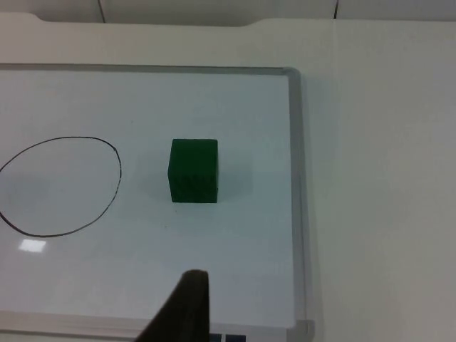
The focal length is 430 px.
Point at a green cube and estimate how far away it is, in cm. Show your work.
Location: (193, 170)
Edge pixels: (193, 139), (193, 202)
Span in the image = 202 − 139 = 63 px
Actual span ≈ 6.8 cm
Depth = focal length × actual span / span in the image = 430 × 6.8 / 63 = 46.4 cm
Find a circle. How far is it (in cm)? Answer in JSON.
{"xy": [59, 185], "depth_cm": 49.7}
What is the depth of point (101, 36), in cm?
70.2
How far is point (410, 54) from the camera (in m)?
0.638
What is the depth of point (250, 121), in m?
0.555
